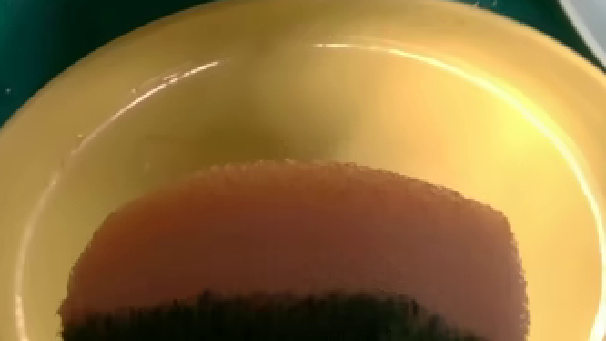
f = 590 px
Q1. What's the distance to the sponge located at 290,268 from the camera position?
A1. Roughly 5.6 cm

Q2. Quick one: depth of pixel 410,92?
A2. Roughly 13.6 cm

Q3. How far from the camera would you say the yellow-green plate located at 581,177 is?
A3. Roughly 14.5 cm

Q4. Guess how far pixel 51,168 is from the lens.
A4. Roughly 13.4 cm

Q5. Where along the depth axis is pixel 60,165, counting from the camera?
A5. Roughly 13.5 cm

